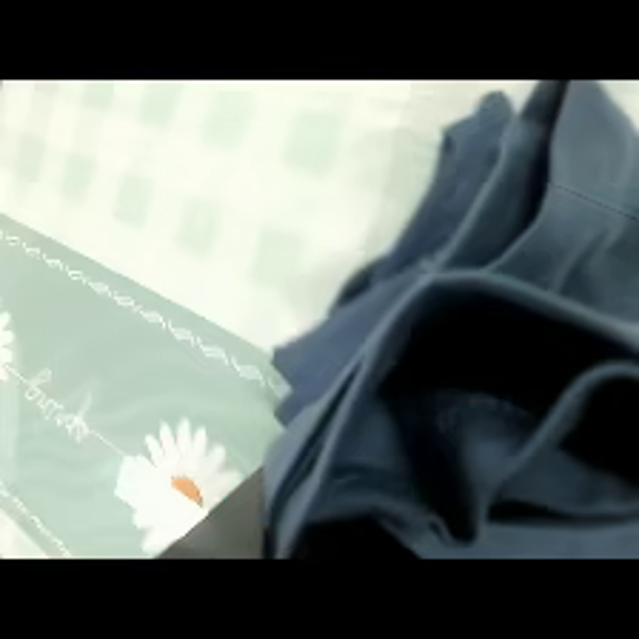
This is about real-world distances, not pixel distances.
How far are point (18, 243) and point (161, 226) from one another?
0.206m

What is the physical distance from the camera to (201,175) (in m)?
0.477

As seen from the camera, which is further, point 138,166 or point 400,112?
point 138,166

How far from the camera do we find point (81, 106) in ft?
1.887

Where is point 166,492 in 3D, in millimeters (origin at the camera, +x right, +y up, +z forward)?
(-85, -105, 502)

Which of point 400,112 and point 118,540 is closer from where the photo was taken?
point 400,112

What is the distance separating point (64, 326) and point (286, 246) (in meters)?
0.261

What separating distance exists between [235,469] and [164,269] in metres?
0.158

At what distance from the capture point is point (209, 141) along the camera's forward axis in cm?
47.2

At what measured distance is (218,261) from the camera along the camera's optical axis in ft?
1.500

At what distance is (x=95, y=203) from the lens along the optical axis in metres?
0.556

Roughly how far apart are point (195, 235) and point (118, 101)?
0.155m

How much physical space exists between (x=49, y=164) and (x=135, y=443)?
27.8 cm

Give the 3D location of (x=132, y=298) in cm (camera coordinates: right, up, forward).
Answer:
(-11.4, 4.5, 51.6)

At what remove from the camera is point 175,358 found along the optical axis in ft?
1.598

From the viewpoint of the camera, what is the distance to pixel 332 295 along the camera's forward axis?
0.404 m

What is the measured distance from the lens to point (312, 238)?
410mm

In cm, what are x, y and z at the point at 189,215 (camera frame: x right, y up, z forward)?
(-6.5, 10.4, 48.4)

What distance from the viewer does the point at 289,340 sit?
42.4 centimetres

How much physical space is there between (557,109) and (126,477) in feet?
1.314
